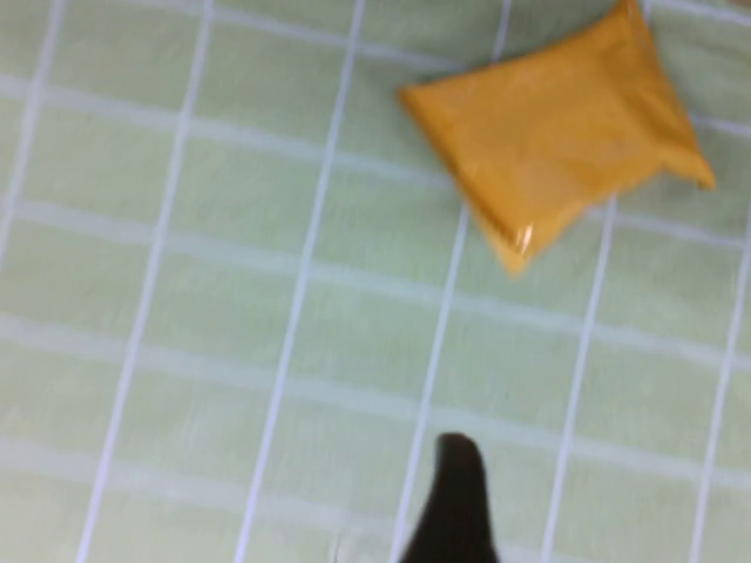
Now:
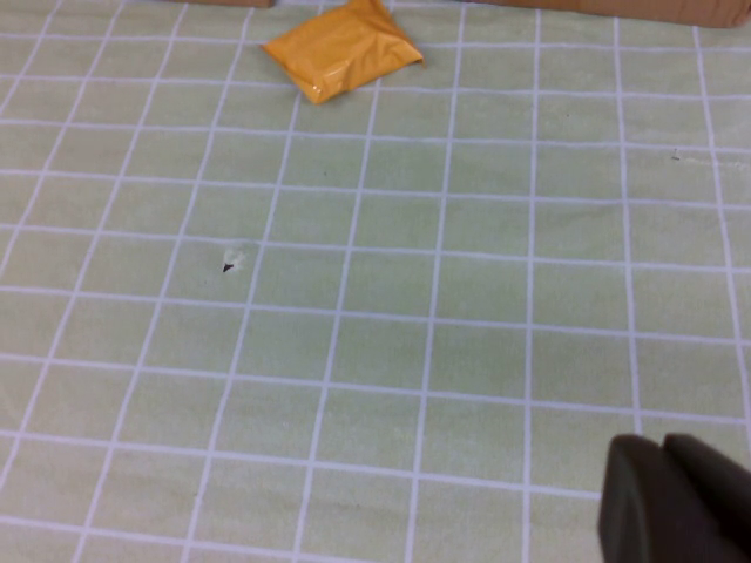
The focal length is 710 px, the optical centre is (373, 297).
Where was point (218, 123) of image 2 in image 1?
[320, 255]
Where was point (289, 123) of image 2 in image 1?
[445, 277]
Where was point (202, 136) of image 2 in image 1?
[290, 281]
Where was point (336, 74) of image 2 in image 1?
[558, 215]
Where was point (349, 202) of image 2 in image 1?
[546, 464]
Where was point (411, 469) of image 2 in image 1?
out of view
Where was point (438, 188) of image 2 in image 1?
[698, 455]
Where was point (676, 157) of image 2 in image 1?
out of view
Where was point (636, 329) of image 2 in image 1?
out of view
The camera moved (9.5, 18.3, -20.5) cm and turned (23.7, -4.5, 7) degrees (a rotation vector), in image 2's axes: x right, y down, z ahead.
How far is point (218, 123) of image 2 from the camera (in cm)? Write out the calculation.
Same point in image 1: (320, 255)
Lens distortion: small
Corrected for the turn = (320, 255) rotated by (-23.7, 4.5, -7) degrees = (389, 563)
Disparity in y = 563 − 123 = 440 px
Pixels from centre = 563 − 297 = 266 px
Depth = (focal length × move down − pixels from centre × move ahead) ÷ disparity = (710 × 18.3 − 266 × (-20.5)) ÷ 440 = (12993 − (-5453)) ÷ 440 = 18446 ÷ 440 = 41.9 cm
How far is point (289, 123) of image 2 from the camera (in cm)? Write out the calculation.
Same point in image 1: (445, 277)
Lens distortion: small
Corrected for the turn = (445, 277) rotated by (-23.7, 4.5, -7) degrees = (526, 572)
Disparity in y = 572 − 123 = 449 px
Pixels from centre = 572 − 297 = 275 px
Depth = (focal length × move down − pixels from centre × move ahead) ÷ disparity = (710 × 18.3 − 275 × (-20.5)) ÷ 449 = (12993 − (-5637.5)) ÷ 449 = 18630.5 ÷ 449 = 41.5 cm
